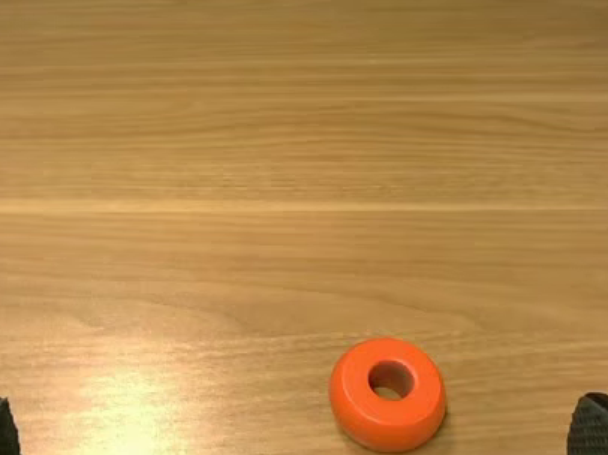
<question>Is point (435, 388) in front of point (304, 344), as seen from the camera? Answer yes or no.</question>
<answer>Yes.</answer>
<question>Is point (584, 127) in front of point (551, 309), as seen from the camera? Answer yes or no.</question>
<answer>No.</answer>
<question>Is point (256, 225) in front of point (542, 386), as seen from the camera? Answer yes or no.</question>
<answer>No.</answer>
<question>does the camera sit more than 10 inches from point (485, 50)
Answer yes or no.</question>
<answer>Yes.</answer>
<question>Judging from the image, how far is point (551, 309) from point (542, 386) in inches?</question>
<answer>1.7</answer>
